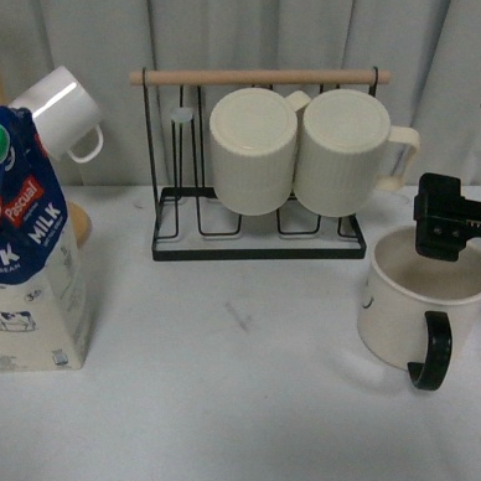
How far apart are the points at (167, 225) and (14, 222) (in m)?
0.233
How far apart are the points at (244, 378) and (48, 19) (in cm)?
39.0
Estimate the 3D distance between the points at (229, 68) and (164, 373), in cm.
32.0
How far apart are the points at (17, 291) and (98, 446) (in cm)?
12.4
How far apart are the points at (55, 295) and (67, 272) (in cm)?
2.5
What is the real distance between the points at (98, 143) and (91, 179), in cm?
11.1
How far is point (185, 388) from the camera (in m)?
0.392
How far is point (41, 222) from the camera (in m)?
0.352
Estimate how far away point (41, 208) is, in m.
0.355
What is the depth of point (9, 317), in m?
0.341
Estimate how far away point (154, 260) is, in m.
0.516
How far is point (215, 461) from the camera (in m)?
0.340
